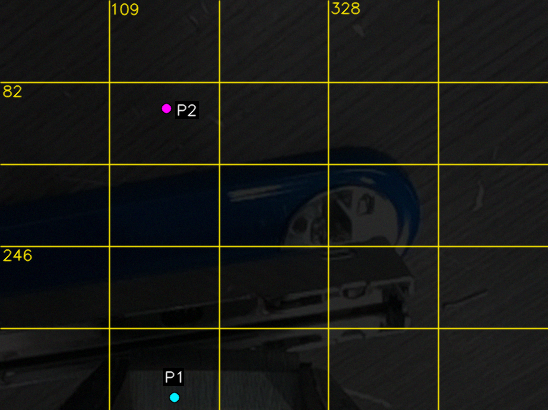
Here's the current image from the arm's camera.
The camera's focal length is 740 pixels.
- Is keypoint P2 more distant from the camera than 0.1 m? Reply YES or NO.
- YES.
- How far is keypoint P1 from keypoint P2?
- Roughly 0.060 m.
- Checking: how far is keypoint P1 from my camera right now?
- Roughly 0.146 m.
